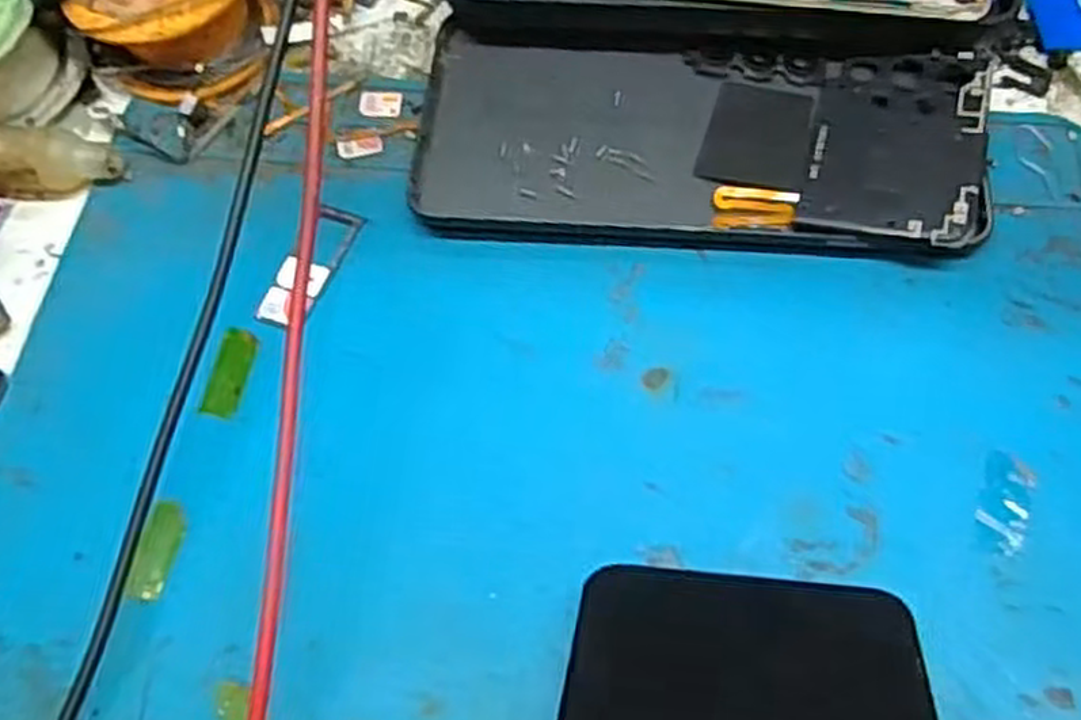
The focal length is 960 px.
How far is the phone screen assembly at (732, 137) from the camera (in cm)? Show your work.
Opposite edges: (419, 126), (986, 163)
Actual span ≈ 16.5 cm
Span in the image = sqrt((986 - 419)^2 + (163 - 126)^2) = 568 px
Depth = focal length * actual span / span in the image = 960 * 16.5 / 568 = 27.9 cm
